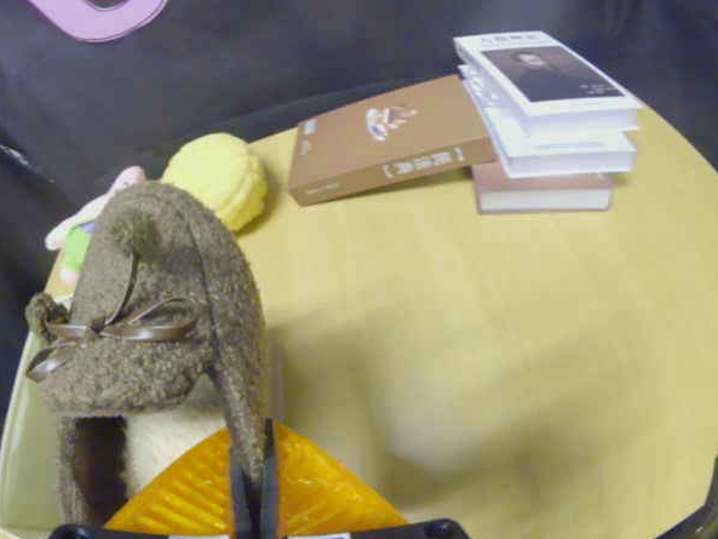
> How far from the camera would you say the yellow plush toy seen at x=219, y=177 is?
~47 cm
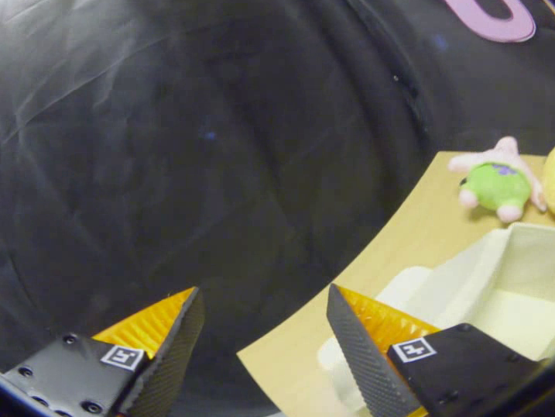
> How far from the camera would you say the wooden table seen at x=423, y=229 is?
~48 cm
